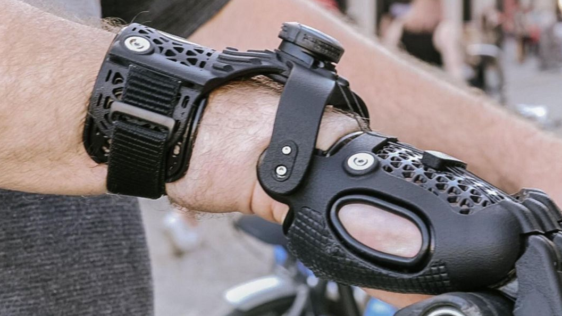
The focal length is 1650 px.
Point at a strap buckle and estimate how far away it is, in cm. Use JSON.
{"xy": [143, 116], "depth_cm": 68.5}
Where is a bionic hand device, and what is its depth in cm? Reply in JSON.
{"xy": [403, 184], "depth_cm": 66.0}
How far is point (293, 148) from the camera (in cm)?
67.7
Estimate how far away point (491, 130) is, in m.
1.028
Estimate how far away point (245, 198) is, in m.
0.695
